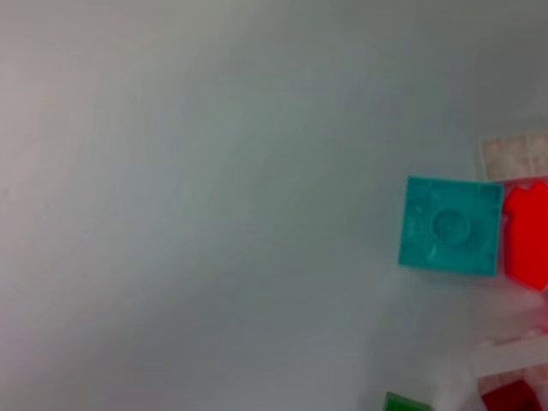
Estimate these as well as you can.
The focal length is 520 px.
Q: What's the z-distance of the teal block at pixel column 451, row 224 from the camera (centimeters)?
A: 18.0 cm
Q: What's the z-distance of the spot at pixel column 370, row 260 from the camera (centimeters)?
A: 19.3 cm
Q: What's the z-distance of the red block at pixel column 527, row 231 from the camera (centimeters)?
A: 17.2 cm
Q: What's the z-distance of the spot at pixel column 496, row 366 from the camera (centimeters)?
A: 17.3 cm
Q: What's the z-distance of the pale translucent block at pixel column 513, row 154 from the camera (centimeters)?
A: 18.1 cm
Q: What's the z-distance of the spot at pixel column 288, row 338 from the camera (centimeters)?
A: 19.5 cm
